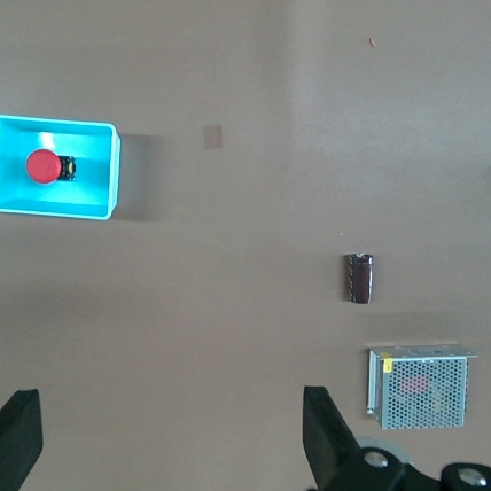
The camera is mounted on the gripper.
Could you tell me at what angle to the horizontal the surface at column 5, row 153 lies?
About 83 degrees
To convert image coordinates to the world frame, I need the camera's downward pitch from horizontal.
About 79 degrees
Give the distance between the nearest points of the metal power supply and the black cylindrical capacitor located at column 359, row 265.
About 7.0 centimetres
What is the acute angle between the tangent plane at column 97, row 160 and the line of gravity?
About 89 degrees
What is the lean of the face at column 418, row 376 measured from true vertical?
About 88 degrees
